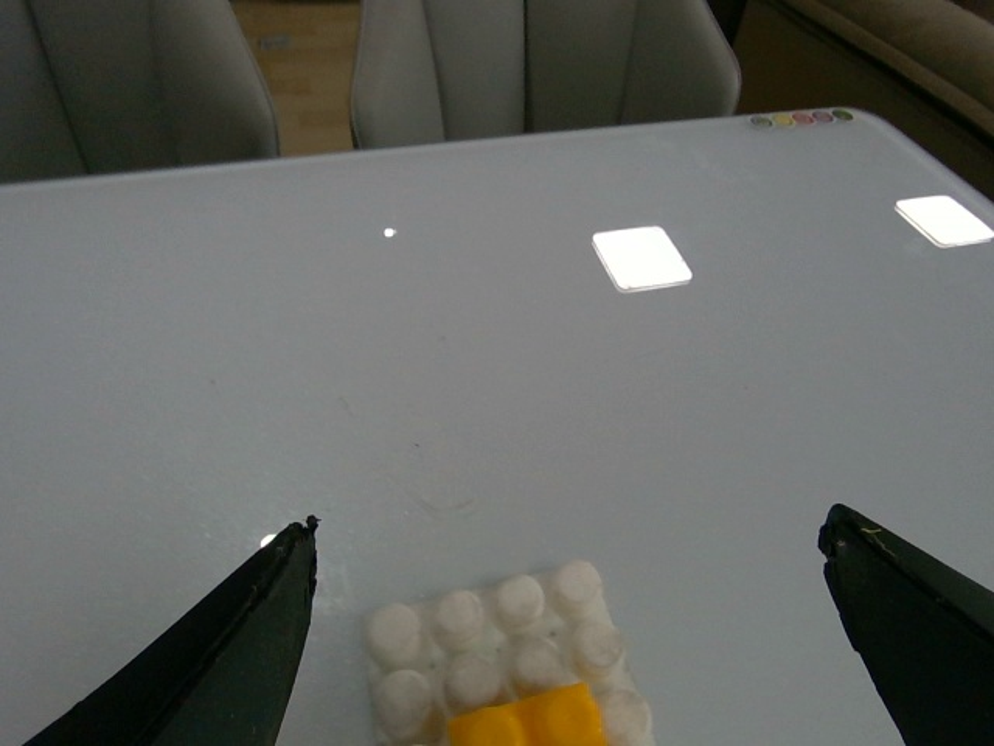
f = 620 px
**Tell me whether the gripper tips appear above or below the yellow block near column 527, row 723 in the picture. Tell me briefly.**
The gripper tips appear above the yellow block near column 527, row 723 in the picture.

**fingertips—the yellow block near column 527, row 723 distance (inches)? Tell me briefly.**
Around 7.4 inches to the yellow block near column 527, row 723.

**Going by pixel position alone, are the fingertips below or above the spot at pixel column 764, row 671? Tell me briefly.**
In the shot, the fingertips are above the spot at pixel column 764, row 671.

